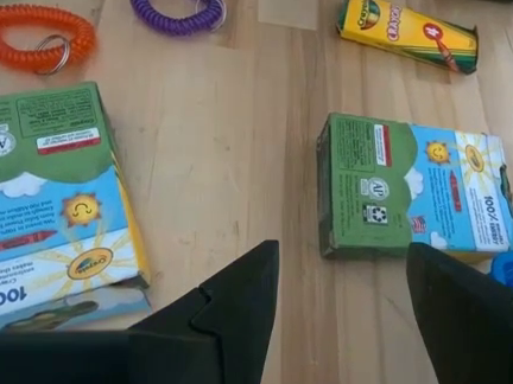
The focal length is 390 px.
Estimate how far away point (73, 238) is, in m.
0.154
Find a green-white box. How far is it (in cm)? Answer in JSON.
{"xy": [413, 187], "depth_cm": 19.9}
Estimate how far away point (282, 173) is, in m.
0.216
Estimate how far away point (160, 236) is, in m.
0.187
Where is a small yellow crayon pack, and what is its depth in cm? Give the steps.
Position in the image: (407, 31)
Opposite edges: (341, 11), (477, 52)
Size in the image = √((477 - 341)² + (52 - 11)²) = 142 px
True size ≈ 10.0 cm
Distance from the camera = focal length · true size / size in the image = 390 · 10.0 / 142 = 27.5 cm
